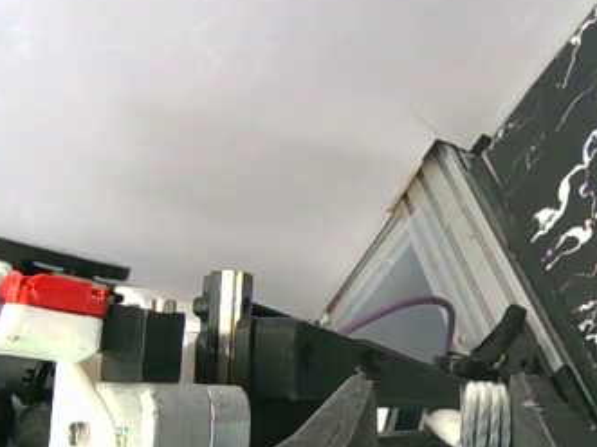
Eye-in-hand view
Seen from the camera, of the spot at pixel (278, 49) and the spot at pixel (374, 323) the further one is the spot at pixel (374, 323).
Along the depth axis, the spot at pixel (130, 107) lies beyond the spot at pixel (569, 383) by 15.0 cm.
The range from the camera to the spot at pixel (502, 40) is 71.6 cm.
In camera coordinates, the spot at pixel (439, 267) has a depth of 74.3 cm.
distance from the spot at pixel (502, 40) to the spot at pixel (278, 49) is roughly 20.4 cm
The spot at pixel (415, 206) appears at a camera distance of 80.6 cm.
